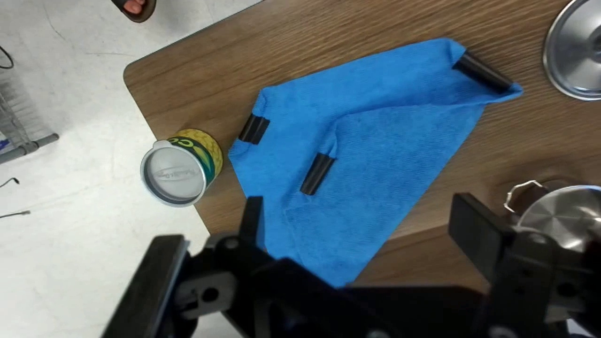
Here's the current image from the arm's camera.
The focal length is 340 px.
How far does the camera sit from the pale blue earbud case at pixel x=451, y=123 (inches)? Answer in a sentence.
No pale blue earbud case in view, so I can't say.
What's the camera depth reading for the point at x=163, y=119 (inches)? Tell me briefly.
Maybe 14.4 inches.
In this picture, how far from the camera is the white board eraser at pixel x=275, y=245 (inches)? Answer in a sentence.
I can't tell, because I don't see any white board eraser.
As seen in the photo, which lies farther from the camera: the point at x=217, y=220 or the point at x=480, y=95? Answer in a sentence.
The point at x=217, y=220 is more distant.
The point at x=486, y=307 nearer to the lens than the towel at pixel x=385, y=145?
Yes
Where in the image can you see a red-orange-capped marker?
No red-orange-capped marker in view, so I can't say.
